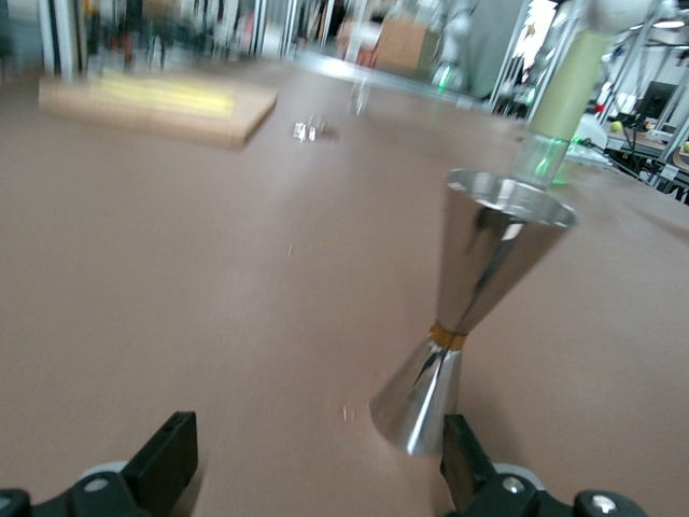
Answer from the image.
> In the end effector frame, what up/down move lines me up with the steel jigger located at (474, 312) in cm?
4.5 up
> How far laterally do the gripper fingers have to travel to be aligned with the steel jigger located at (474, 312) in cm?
5.6 to the right
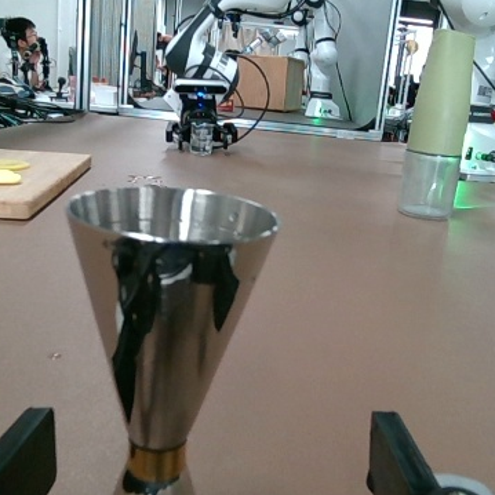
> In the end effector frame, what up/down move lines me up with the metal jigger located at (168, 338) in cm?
4.3 up
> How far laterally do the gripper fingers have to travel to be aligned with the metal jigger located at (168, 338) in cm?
0.6 to the left
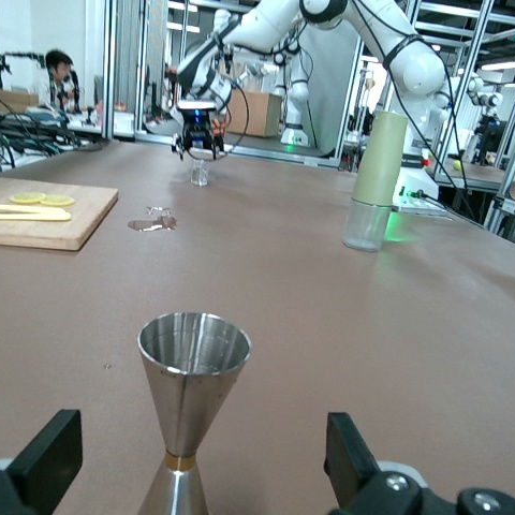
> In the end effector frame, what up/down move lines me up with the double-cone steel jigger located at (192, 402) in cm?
0.8 up
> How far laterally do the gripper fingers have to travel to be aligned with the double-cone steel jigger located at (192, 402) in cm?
0.5 to the left
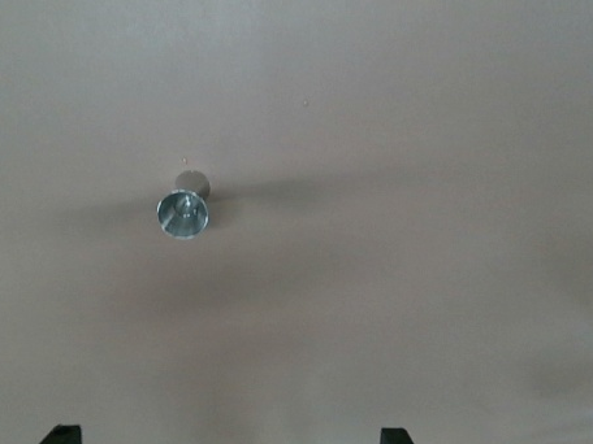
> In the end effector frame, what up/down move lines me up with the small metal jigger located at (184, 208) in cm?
6.9 up
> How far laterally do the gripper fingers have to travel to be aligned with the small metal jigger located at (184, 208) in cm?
6.8 to the left
